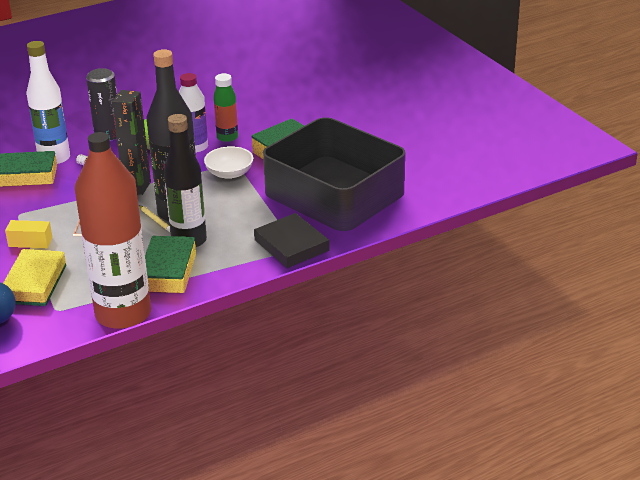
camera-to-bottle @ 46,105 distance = 2.2 meters
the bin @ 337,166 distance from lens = 2.2 meters
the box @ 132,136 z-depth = 2.1 meters
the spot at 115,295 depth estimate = 1.8 meters
